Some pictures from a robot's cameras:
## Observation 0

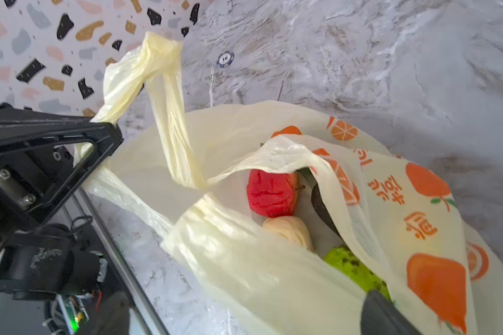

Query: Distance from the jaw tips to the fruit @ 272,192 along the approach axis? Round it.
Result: 22 cm
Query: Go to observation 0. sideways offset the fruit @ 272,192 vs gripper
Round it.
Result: 3 cm right
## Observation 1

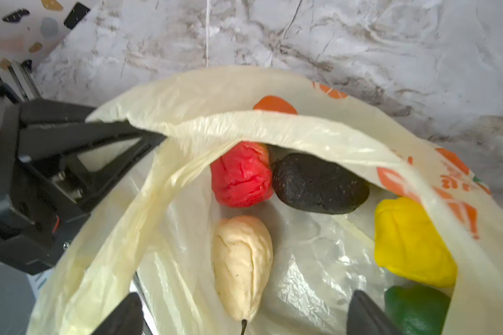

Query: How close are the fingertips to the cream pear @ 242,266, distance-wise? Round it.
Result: 16 cm
